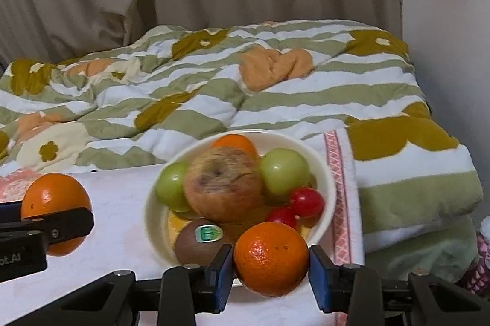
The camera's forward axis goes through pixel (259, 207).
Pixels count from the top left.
(1) Locate the smaller mandarin in 3D relative to the camera. Output x, y, z in metres, where the axes are x right, y down, z forward.
Solution: (0.001, 0.033, 0.127)
